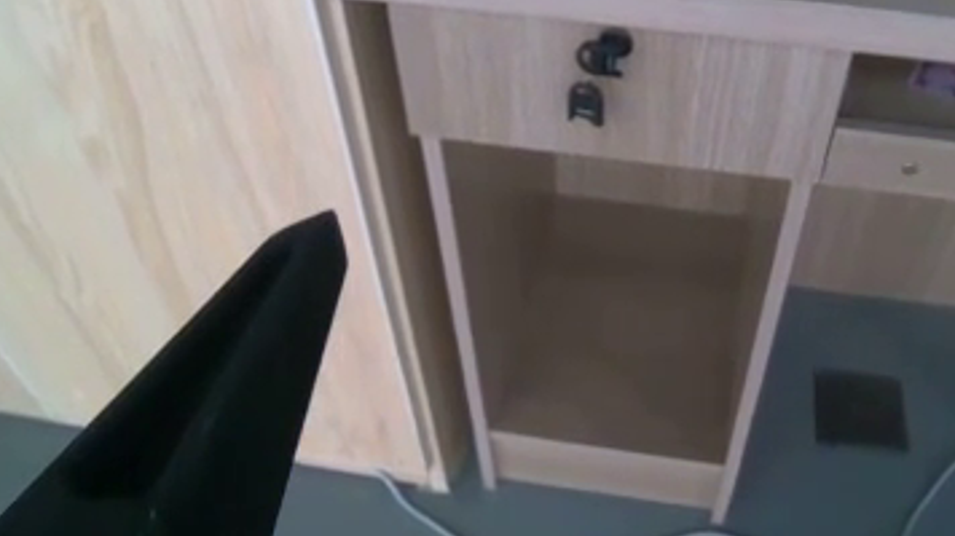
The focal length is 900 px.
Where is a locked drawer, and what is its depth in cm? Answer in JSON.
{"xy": [532, 84], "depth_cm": 57.9}
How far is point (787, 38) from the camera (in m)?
0.52
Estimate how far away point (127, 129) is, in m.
0.65
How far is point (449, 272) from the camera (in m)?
0.76
